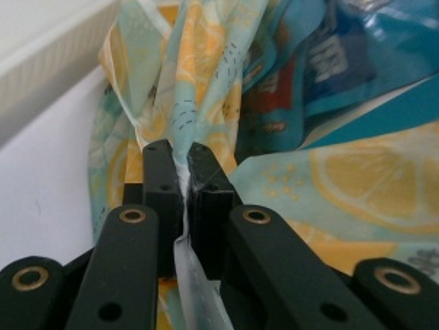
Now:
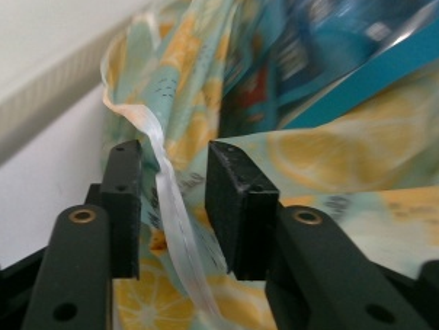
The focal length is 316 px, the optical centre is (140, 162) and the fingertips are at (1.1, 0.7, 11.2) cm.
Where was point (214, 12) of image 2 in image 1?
out of view
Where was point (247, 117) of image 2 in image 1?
[263, 124]
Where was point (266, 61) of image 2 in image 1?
[294, 58]
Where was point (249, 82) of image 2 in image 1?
[269, 81]
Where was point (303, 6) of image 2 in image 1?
out of view
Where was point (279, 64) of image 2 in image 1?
[312, 62]
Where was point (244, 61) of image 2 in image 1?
[267, 57]
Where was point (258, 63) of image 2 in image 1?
[282, 59]
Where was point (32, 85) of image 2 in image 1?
[2, 79]
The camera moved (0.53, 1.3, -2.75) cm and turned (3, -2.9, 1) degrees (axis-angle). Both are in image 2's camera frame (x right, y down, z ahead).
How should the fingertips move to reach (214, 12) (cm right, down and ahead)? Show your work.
Match in image 1: out of view, so can't triangulate
Depth ≈ 14.4 cm
Right of the camera = (x − centre x) × depth ÷ focal length = (214 − 140) × 14.4 ÷ 316 = 3.4 cm
Down from the camera = (y − centre y) × depth ÷ focal length = (12 − 162) × 14.4 ÷ 316 = -6.8 cm
From the fingertips = (right, down, depth) − fingertips = (3.4, -6.8, 14.4) − (1.1, 0.7, 11.2) = (2.3, -7.5, 3.2) cm
Between the fingers? no
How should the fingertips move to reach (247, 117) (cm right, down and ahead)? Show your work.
Match in image 1: (263, 124)
Lens distortion: small
With the camera's turn undone = (263, 124) rotated by (-3, 2.9, -1) degrees = (281, 138)
Parallax in x = 281 − 247 = 34 px
Pixels from centre = 281 − 140 = 141 px
Depth = (focal length × move right − pixels from centre × move ahead) ÷ parallax = (316 × 0.53 − 141 × (-2.75)) ÷ 34 = (167.48 − (-387.75)) ÷ 34 = 555.23 ÷ 34 = 16.3 cm
Right of the camera = (x − centre x) × depth ÷ focal length = (247 − 140) × 16.3 ÷ 316 = 5.5 cm
Down from the camera = (y − centre y) × depth ÷ focal length = (117 − 162) × 16.3 ÷ 316 = -2.3 cm
From the fingertips = (right, down, depth) − fingertips = (5.5, -2.3, 16.3) − (1.1, 0.7, 11.2) = (4.4, -3.0, 5.1) cm
Between the fingers? no
